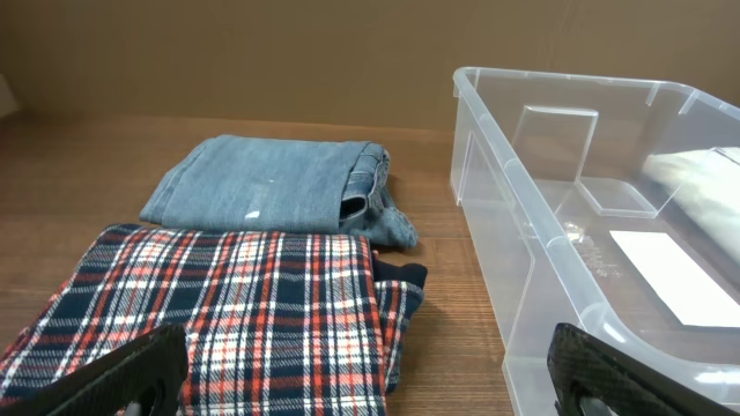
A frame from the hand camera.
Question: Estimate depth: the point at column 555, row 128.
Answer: 45.9 centimetres

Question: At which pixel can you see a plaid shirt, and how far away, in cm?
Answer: column 231, row 312, 24.2 centimetres

